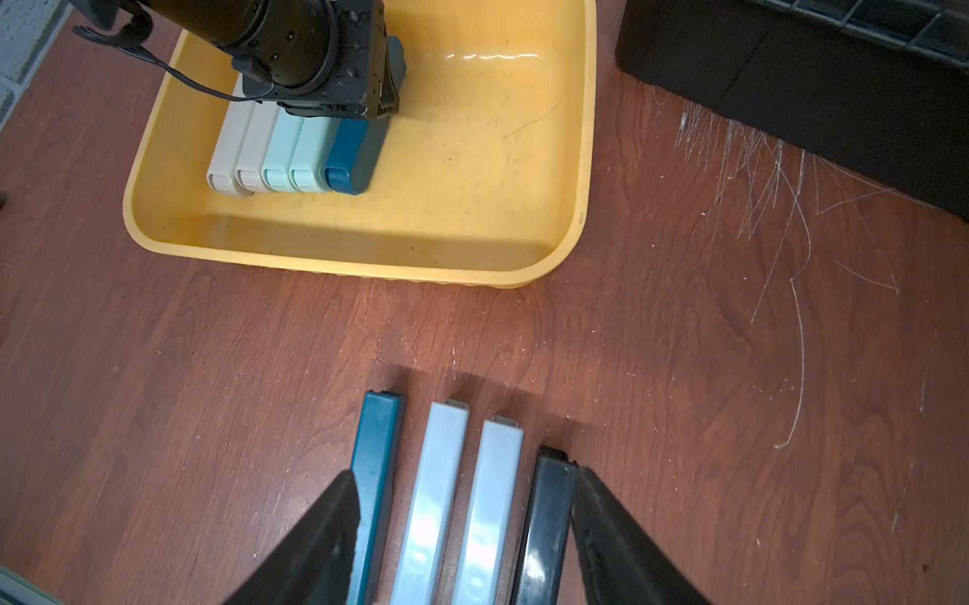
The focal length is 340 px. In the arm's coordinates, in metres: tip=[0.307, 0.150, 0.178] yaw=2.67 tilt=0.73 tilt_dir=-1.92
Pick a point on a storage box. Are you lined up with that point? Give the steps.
Storage box: at (362, 245)
Spot straight below the gripper: (496, 437)
Offset right in the picture ≈ -0.119 m
Offset up in the picture ≈ 0.145 m
Picture right, in the arm's axes = (cos(yaw), sin(yaw)) = (cos(2.67), sin(2.67)) = (-0.891, 0.454)
Picture up, in the arm's axes = (-sin(yaw), cos(yaw)) = (-0.454, -0.891)
Move = offset right · picture right + offset up · picture up = -0.119 · (-0.891, 0.454) + 0.145 · (-0.454, -0.891) = (0.040, -0.183) m
Target = tip + move = (0.307, 0.150) + (0.040, -0.183) = (0.347, -0.033) m
Length of the move = √(0.040² + (-0.183)²) = 0.187 m
Lined up (within 0.02 m)? 0.187 ≥ 0.02, so no
